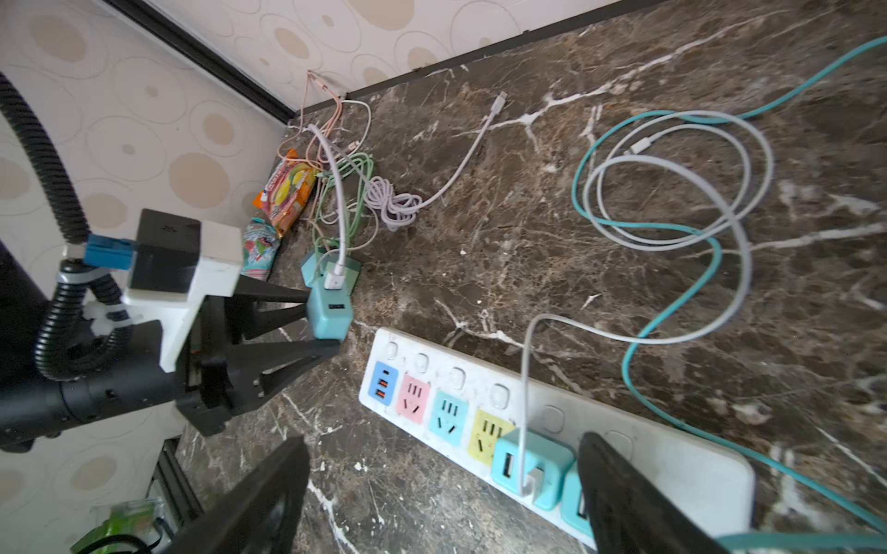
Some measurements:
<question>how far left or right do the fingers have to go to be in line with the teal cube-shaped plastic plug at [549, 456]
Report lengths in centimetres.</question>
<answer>Right: 6.3 cm.</answer>
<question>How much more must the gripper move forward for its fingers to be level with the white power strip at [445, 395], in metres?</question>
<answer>Approx. 0.137 m.</answer>
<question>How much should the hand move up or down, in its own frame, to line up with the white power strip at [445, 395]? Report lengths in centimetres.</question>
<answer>Down: 12.4 cm.</answer>
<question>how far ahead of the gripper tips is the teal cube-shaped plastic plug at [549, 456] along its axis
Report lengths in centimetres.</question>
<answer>Approx. 5.4 cm.</answer>
